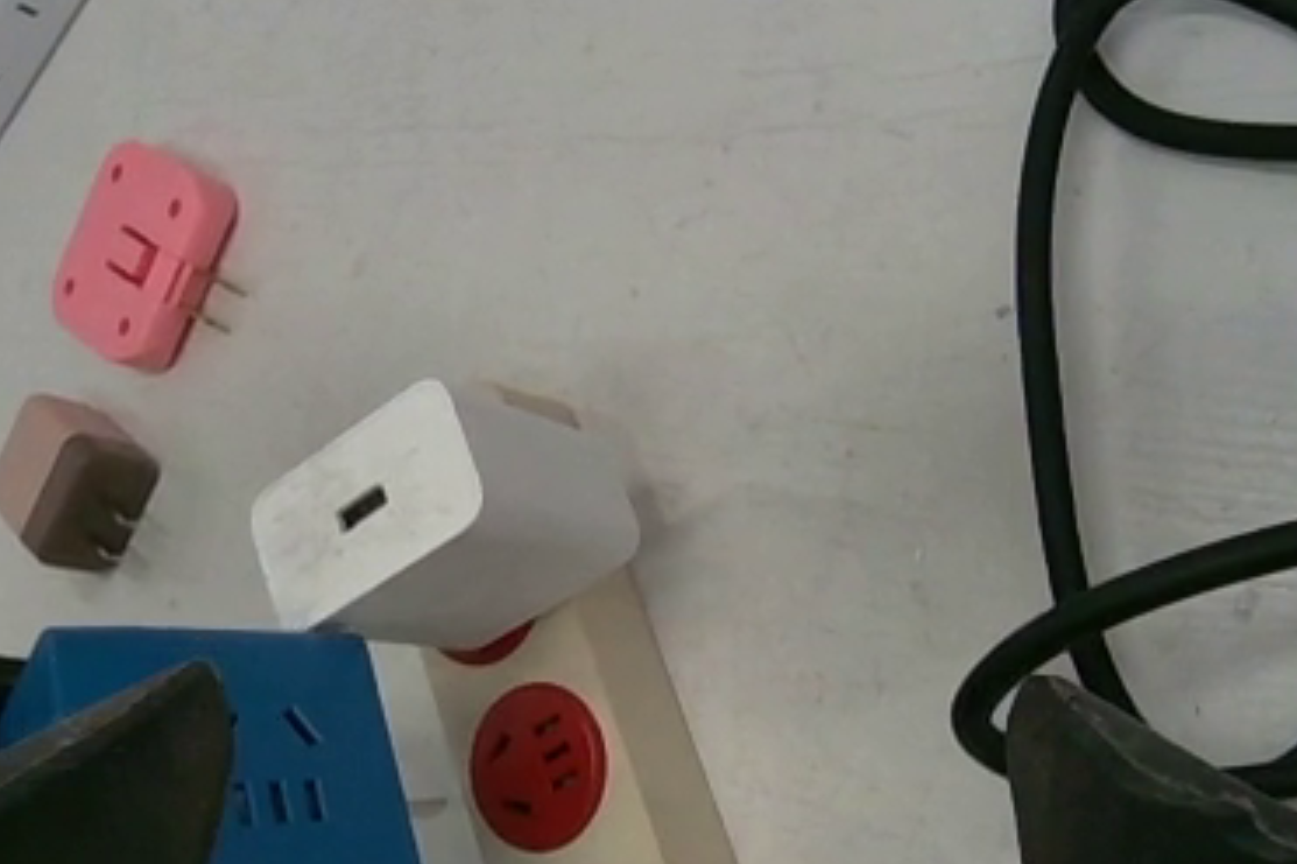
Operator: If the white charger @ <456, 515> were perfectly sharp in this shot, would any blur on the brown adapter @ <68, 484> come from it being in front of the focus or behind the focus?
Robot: behind the focus
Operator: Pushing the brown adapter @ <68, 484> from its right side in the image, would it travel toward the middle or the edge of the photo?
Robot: the edge
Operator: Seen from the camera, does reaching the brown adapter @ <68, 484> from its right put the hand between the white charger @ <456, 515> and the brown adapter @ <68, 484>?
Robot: yes
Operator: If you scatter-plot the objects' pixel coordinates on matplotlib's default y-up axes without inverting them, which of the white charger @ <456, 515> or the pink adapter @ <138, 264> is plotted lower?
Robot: the pink adapter
